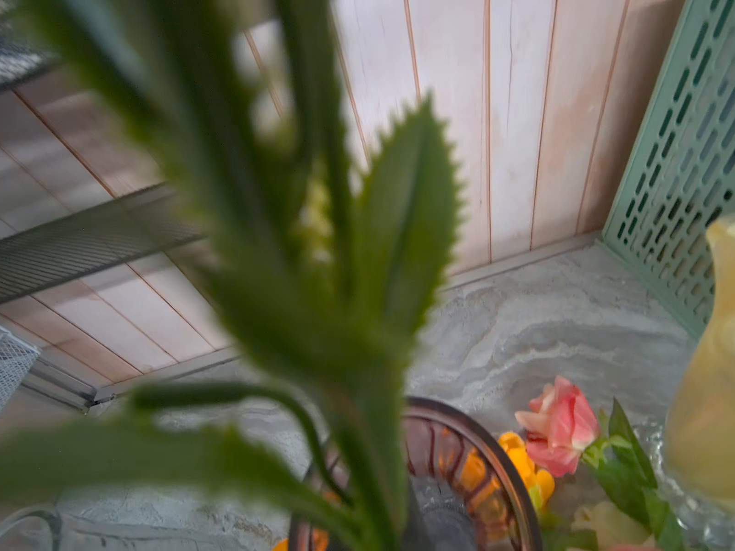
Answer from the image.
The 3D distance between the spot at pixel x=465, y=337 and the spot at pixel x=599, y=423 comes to 15.5 cm.
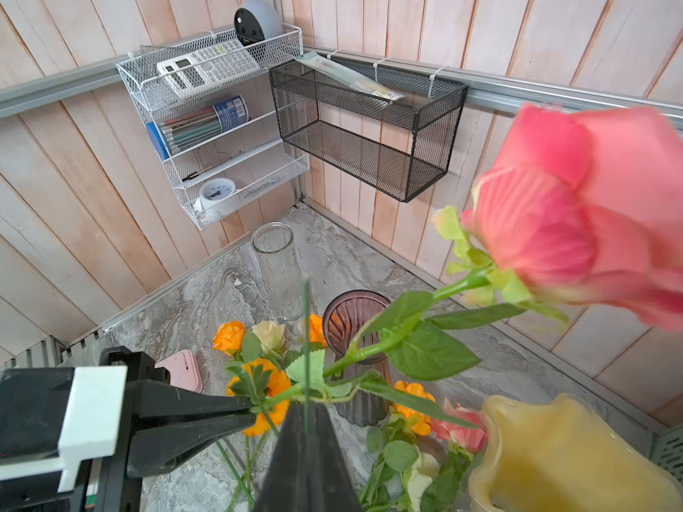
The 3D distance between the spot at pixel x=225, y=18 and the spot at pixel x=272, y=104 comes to 16.6 cm.
